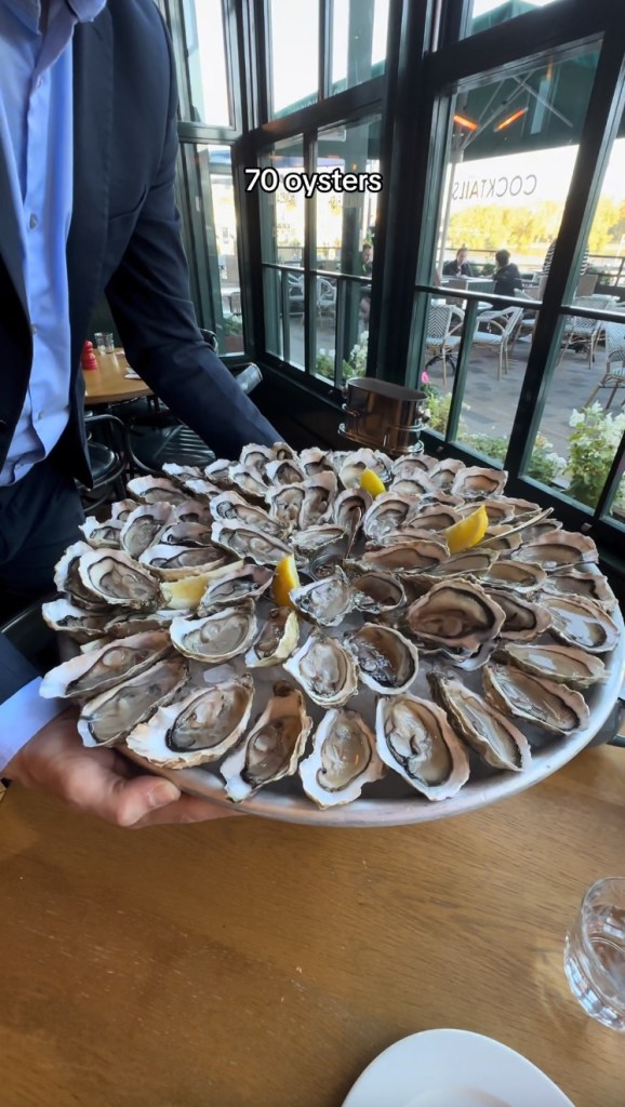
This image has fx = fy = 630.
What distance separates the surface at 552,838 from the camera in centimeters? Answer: 47.8
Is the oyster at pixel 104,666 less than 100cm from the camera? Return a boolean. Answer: true
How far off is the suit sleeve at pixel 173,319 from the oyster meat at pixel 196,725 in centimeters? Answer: 50.2
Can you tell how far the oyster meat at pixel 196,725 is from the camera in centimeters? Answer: 44.9
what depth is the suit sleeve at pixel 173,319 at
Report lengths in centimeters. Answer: 74.1
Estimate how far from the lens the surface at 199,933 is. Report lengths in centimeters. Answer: 42.7
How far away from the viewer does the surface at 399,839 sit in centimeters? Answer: 47.9
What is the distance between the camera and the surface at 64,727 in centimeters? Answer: 46.0
